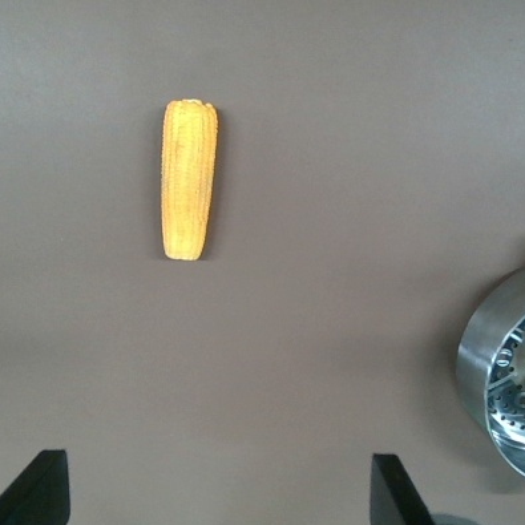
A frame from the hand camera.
The estimate for the length of the corn is six inches.
From the viewpoint of this photo, the corn is nineteen inches away.
The real-world width of the corn is close to two inches.
